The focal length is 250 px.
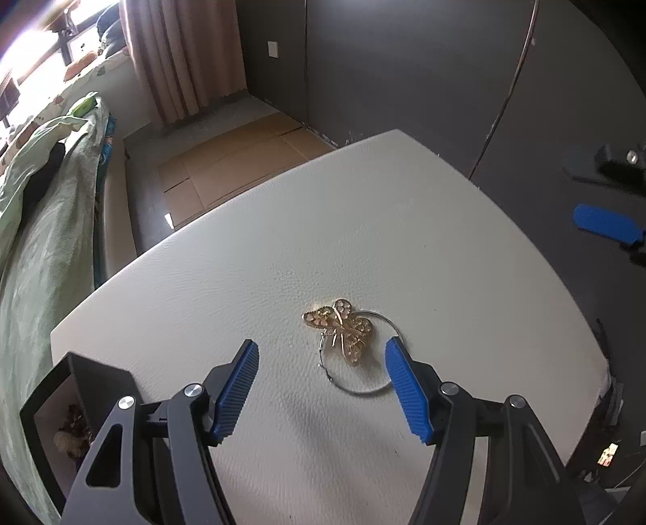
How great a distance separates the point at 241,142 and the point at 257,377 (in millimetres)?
1104

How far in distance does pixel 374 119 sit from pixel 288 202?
2.213 ft

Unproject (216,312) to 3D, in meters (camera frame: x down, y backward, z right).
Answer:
(0.023, -0.147, -0.068)

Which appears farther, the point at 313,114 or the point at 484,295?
the point at 313,114

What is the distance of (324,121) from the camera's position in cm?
86.9

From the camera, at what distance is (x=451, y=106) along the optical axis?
43.1 centimetres

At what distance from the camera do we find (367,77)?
0.562 meters

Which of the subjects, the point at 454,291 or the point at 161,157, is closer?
the point at 454,291

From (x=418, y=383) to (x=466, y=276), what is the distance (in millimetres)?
115

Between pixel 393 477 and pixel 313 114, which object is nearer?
pixel 393 477

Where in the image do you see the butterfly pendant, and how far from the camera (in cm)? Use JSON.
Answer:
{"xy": [341, 330], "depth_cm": 14.4}

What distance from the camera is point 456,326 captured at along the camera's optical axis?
0.145m

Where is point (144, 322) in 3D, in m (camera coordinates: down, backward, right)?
(0.032, -0.140, -0.126)

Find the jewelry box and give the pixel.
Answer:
[80,412]

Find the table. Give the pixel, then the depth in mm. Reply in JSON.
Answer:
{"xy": [364, 227], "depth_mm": 178}

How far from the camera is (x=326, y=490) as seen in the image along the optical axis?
100 mm

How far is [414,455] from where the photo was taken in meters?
0.108

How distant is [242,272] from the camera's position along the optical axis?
0.160 meters

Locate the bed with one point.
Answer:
[36,227]

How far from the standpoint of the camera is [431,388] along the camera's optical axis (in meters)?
0.076

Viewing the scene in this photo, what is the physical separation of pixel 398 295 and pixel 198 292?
13.2 cm
